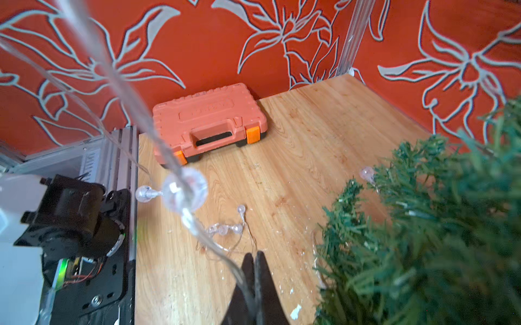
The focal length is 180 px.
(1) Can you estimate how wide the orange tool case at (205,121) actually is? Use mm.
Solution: 247
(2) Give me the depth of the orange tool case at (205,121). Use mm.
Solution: 450
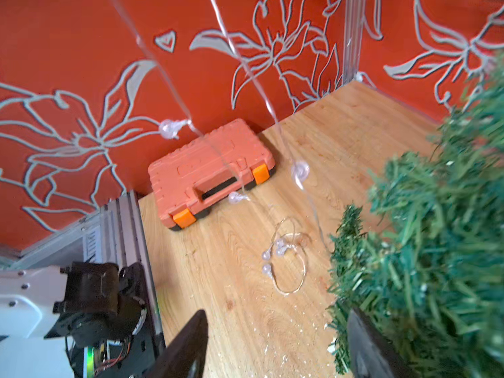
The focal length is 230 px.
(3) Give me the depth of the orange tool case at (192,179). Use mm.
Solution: 505
